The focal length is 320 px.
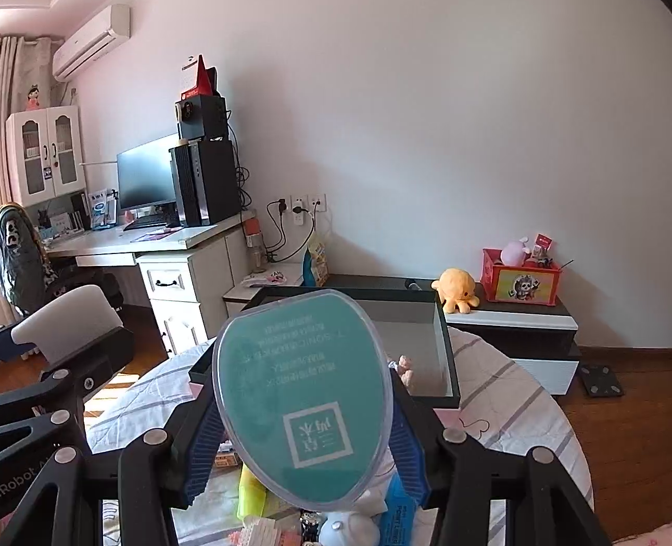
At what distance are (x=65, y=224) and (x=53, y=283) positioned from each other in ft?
2.92

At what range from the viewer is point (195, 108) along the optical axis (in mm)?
1161

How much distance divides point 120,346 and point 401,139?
54.21 inches

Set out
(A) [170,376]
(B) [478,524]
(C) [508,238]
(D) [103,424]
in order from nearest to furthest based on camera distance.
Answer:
(B) [478,524] → (D) [103,424] → (A) [170,376] → (C) [508,238]

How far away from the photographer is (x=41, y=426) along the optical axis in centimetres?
5.7

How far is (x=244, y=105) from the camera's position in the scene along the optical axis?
1.39m

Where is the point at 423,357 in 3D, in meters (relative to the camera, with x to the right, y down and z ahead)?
(0.119, 0.110, 0.407)

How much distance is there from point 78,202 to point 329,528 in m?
2.66

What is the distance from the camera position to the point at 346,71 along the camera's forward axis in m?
1.23

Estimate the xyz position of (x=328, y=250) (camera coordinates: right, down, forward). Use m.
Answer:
(-0.037, -0.110, 1.544)

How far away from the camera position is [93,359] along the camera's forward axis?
4.09 inches

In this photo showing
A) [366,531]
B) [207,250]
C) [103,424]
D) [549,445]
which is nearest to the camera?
[366,531]

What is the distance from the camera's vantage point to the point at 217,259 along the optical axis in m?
1.28

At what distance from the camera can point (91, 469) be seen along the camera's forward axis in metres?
0.05

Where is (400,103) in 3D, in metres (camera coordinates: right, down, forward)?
(0.293, -0.733, 1.234)

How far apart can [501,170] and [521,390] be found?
118.0 centimetres

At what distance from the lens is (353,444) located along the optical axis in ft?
0.25

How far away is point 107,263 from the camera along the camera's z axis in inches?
48.49

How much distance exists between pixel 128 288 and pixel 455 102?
243.1 cm

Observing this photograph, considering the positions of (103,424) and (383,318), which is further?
(383,318)

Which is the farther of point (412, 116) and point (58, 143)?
point (58, 143)

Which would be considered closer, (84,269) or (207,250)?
(207,250)

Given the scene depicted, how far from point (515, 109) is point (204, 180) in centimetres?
137.3
